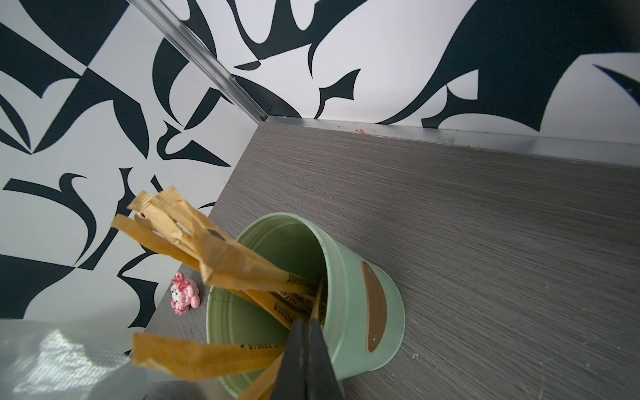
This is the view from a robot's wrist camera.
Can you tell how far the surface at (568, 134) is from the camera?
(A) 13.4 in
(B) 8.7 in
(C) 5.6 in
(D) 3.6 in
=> B
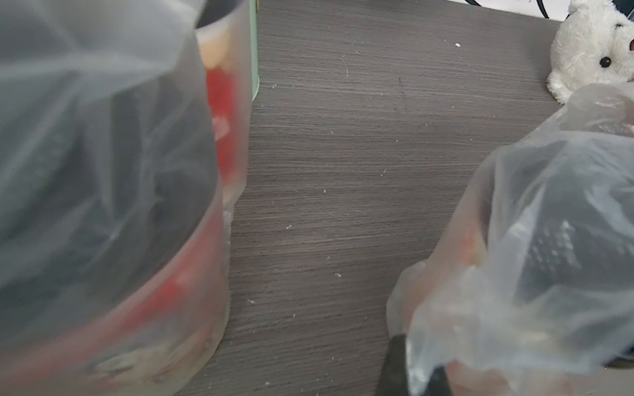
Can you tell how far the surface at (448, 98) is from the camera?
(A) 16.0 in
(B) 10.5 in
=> A
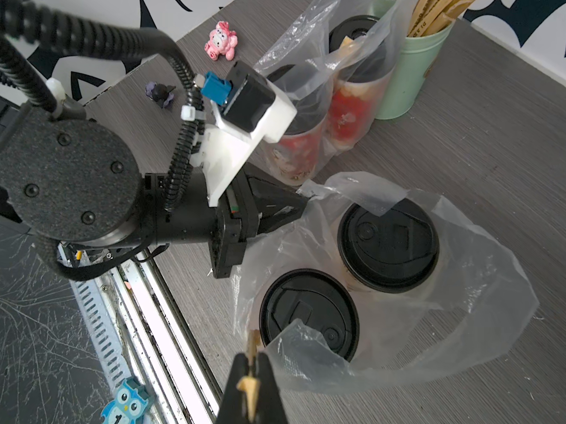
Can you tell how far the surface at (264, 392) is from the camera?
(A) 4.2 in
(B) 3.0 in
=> B
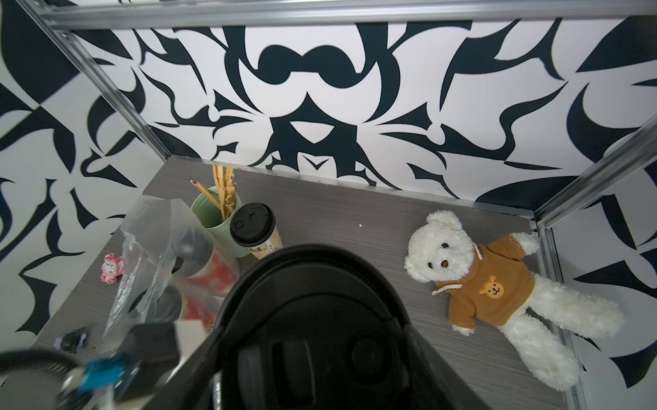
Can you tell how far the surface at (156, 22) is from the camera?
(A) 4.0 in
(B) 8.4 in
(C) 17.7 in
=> C
